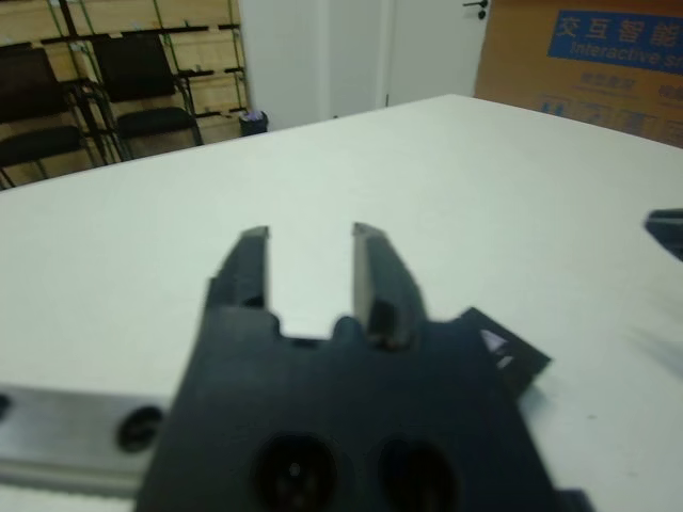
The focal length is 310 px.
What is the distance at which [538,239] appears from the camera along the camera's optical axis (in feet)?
1.076

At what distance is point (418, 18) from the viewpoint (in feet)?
6.735

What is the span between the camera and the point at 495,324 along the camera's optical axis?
0.692ft

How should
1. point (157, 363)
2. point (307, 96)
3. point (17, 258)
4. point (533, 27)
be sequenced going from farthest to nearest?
1. point (307, 96)
2. point (533, 27)
3. point (17, 258)
4. point (157, 363)

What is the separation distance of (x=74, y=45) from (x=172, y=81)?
636mm

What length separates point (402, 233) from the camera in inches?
13.31

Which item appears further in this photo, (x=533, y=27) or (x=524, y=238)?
(x=533, y=27)

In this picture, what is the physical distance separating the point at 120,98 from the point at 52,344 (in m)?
2.539

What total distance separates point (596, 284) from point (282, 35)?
9.091 ft

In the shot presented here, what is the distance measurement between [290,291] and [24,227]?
0.346 m

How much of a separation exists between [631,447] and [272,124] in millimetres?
2984

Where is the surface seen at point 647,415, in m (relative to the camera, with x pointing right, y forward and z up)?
(0.199, 0.186, -0.098)

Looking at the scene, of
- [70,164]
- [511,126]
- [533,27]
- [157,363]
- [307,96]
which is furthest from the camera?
[307,96]

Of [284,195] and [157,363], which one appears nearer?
[157,363]

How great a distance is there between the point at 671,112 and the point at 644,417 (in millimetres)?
819

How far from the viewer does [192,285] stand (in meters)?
0.280

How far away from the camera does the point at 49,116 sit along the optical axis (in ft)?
6.517

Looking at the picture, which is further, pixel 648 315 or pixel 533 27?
pixel 533 27

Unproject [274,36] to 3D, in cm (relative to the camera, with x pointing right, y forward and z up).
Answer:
(-38.8, 238.9, 168.9)

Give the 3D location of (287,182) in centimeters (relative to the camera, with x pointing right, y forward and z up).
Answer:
(-5.3, 44.1, 10.6)

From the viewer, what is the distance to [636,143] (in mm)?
553

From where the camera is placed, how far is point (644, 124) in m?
0.685

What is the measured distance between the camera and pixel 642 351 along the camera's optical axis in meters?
0.221
